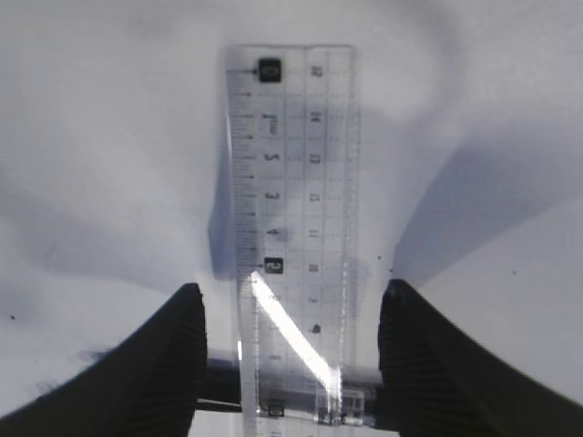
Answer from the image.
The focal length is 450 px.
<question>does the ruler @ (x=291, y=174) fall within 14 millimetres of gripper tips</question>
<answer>no</answer>
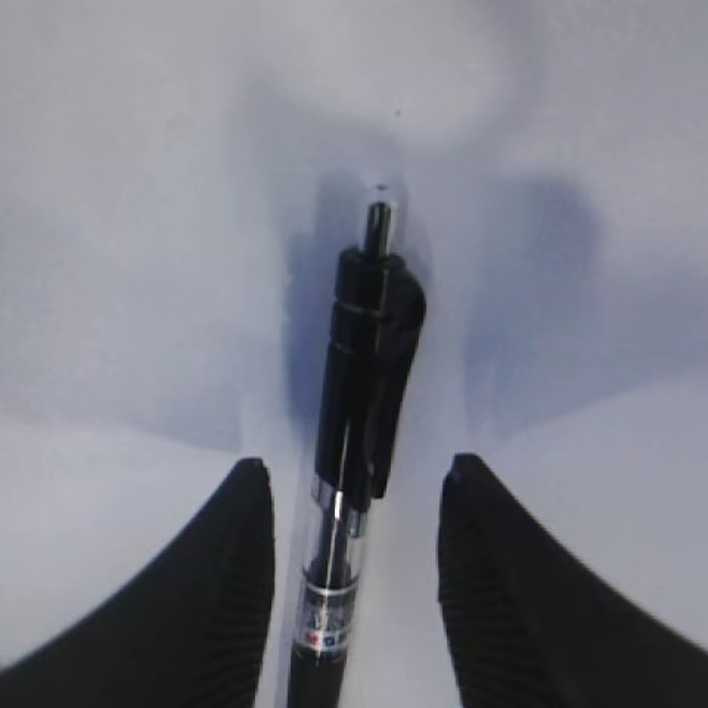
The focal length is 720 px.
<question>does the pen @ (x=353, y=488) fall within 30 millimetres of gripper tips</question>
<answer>yes</answer>
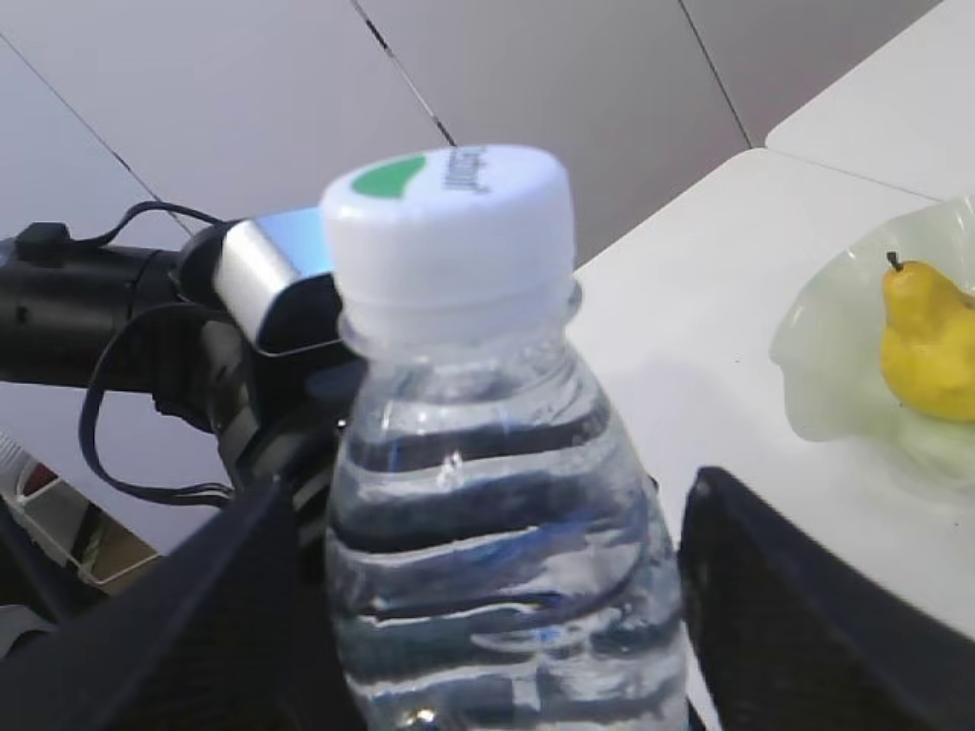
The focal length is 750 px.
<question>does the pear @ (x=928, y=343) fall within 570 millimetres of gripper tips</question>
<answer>yes</answer>
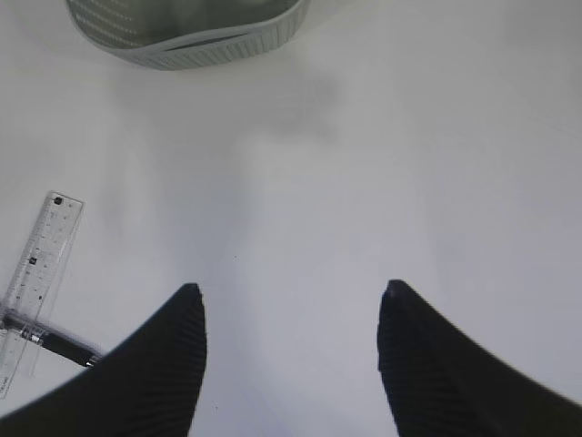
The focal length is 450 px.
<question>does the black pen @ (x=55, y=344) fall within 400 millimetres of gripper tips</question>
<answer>yes</answer>
